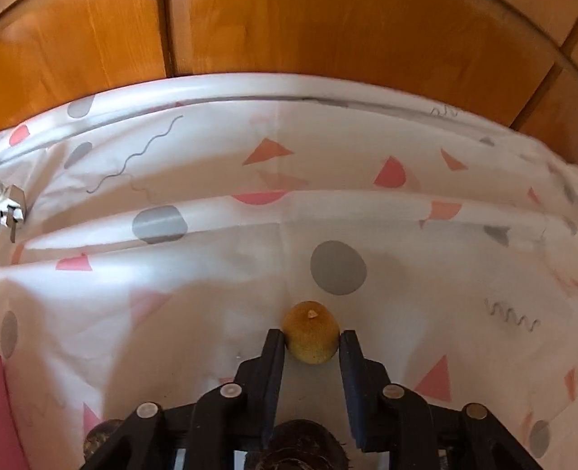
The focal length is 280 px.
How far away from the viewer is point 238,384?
7.5 centimetres

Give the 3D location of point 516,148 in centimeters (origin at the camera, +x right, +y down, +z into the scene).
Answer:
(27.0, -11.6, 24.1)

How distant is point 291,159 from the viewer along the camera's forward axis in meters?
0.19

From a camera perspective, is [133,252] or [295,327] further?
[133,252]

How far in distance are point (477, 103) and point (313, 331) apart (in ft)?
0.98

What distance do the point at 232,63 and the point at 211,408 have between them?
0.786ft

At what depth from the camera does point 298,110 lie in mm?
198

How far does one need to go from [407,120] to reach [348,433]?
23.4 centimetres

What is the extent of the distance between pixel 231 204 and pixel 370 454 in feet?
0.47

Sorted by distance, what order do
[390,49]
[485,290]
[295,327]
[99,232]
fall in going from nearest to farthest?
[295,327] < [99,232] < [485,290] < [390,49]

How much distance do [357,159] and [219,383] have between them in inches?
6.65

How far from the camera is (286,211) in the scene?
14.4cm

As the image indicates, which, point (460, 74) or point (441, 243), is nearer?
point (441, 243)

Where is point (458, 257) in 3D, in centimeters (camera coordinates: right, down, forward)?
(11.1, 1.2, 15.8)

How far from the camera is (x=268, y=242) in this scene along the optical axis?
0.15 m

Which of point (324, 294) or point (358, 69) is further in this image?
point (358, 69)

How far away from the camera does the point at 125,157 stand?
0.17 m

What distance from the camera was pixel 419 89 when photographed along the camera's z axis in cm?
22.5

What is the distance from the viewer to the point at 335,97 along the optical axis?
0.21 m

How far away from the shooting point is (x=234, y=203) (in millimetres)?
138

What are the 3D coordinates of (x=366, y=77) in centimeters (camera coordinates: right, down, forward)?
(6.7, -14.6, 21.7)

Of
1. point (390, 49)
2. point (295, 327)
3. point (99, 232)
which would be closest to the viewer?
point (295, 327)

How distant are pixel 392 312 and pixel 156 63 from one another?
262 mm
